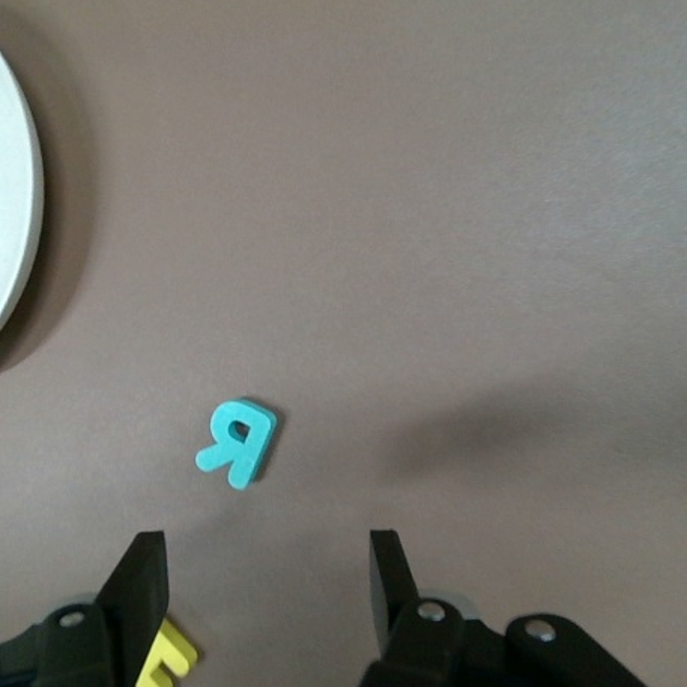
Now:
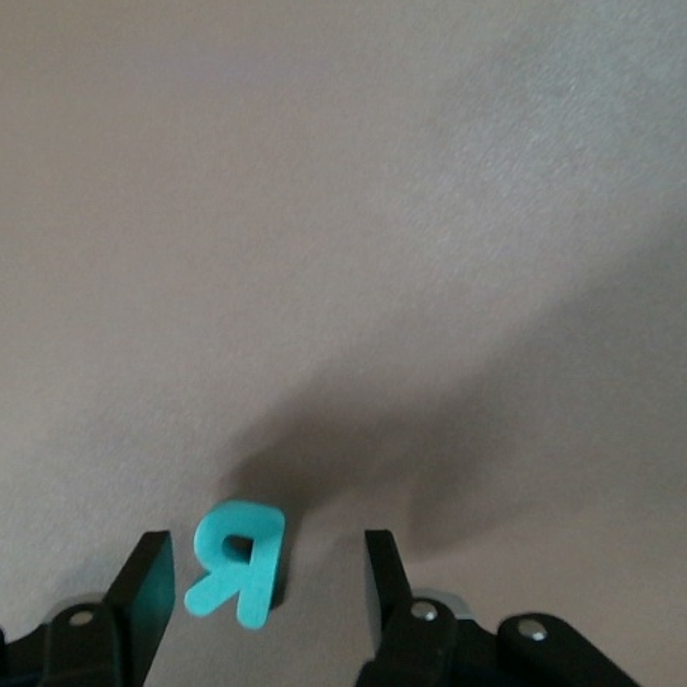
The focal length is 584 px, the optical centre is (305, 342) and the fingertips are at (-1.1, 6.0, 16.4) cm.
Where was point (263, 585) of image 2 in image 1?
[250, 461]
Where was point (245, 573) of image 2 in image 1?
[240, 449]
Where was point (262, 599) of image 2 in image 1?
[247, 470]
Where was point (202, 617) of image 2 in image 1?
[205, 472]
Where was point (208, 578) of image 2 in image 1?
[215, 446]
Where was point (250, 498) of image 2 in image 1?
[254, 400]
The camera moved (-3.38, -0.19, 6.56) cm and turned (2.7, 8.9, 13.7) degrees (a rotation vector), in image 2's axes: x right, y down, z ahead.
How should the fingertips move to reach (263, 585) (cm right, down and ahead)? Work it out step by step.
Match in image 1: (250, 461)
Lens distortion: small
Corrected for the turn = (250, 461) rotated by (-2.7, -8.9, -13.7) degrees = (191, 514)
Disparity in x = 191 - 263 = -72 px
Pixels from centre = 191 - 305 = -114 px
Depth = (focal length * move right - pixels from centre * move ahead) / disparity = (584 * (-3.38) - (-114) * 6.56) / (-72) = (-1973.92 - (-747.84)) / (-72) = -1226.08 / (-72) = 17.0 cm
Right of the camera = (x - centre x) * depth / focal length = (263 - 305) * 17.0 / 584 = -1.2 cm
Down from the camera = (y - centre y) * depth / focal length = (585 - 342) * 17.0 / 584 = 7.1 cm
From the fingertips = (right, down, depth) - fingertips = (-1.2, 7.1, 17.0) - (-1.1, 6.0, 16.4) = (-0.1, 1.1, 0.6) cm
Between the fingers? maybe
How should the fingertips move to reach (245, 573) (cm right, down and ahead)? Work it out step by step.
Match in image 1: (240, 449)
Lens distortion: small
Corrected for the turn = (240, 449) rotated by (-2.7, -8.9, -13.7) degrees = (177, 505)
Disparity in x = 177 - 245 = -68 px
Pixels from centre = 177 - 305 = -128 px
Depth = (focal length * move right - pixels from centre * move ahead) / disparity = (584 * (-3.38) - (-128) * 6.56) / (-68) = (-1973.92 - (-839.68)) / (-68) = -1134.24 / (-68) = 16.7 cm
Right of the camera = (x - centre x) * depth / focal length = (245 - 305) * 16.7 / 584 = -1.7 cm
Down from the camera = (y - centre y) * depth / focal length = (573 - 342) * 16.7 / 584 = 6.6 cm
From the fingertips = (right, down, depth) - fingertips = (-1.7, 6.6, 16.7) - (-1.1, 6.0, 16.4) = (-0.6, 0.6, 0.3) cm
Between the fingers? yes
